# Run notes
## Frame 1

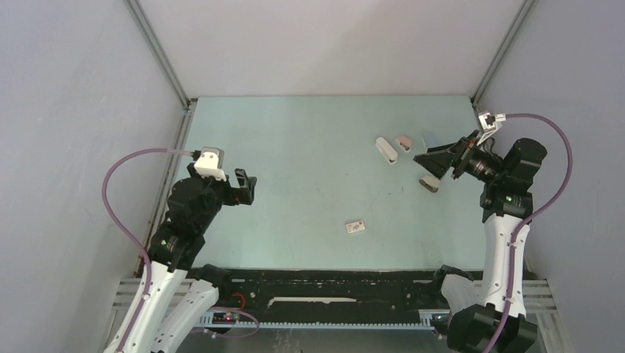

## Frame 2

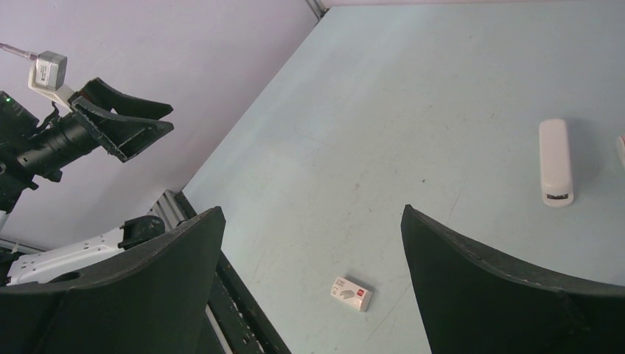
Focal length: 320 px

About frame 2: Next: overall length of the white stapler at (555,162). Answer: About 107 millimeters.
